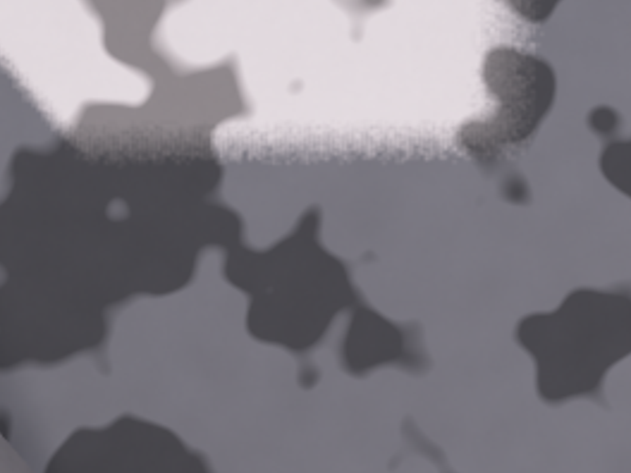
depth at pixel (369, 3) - 0.12 metres
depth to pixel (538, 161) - 0.12 metres
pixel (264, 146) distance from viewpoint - 0.12 metres
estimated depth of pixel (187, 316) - 0.12 metres
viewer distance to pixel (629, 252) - 0.12 metres
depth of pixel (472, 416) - 0.12 metres
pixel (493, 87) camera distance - 0.12 metres
